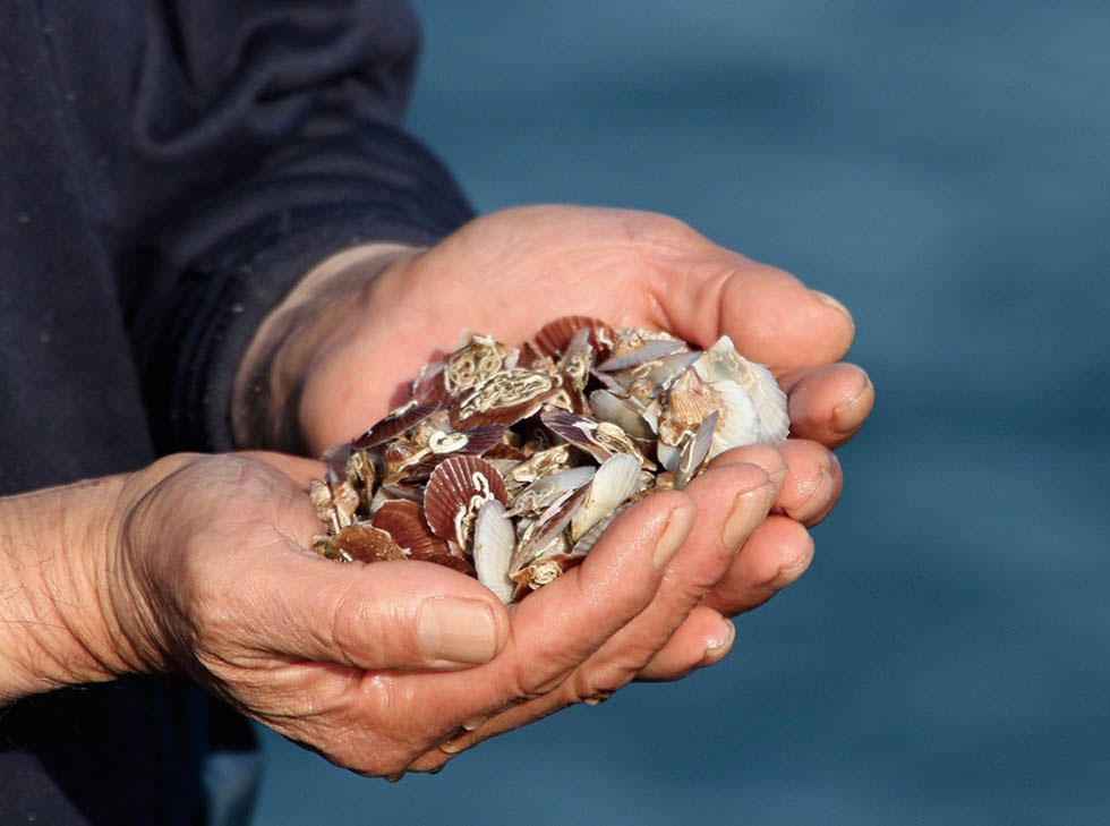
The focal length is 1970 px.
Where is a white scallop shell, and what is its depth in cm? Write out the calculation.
Pixel: (751, 384)
Edge pixels: (713, 346), (788, 431)
Span in the image = sqrt((788 - 713)^2 + (431 - 346)^2) = 113 px
Real span: about 3.0 cm
Depth = focal length * real span / span in the image = 1970 * 3.0 / 113 = 52.3 cm
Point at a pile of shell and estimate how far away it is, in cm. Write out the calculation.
Pixel: (539, 449)
Edge pixels: (322, 520), (770, 374)
Span in the image = sqrt((770 - 322)^2 + (520 - 374)^2) = 471 px
Real span: about 12.4 cm
Depth = focal length * real span / span in the image = 1970 * 12.4 / 471 = 51.9 cm
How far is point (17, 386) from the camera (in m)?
0.558
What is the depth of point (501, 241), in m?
0.589
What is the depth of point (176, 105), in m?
0.628
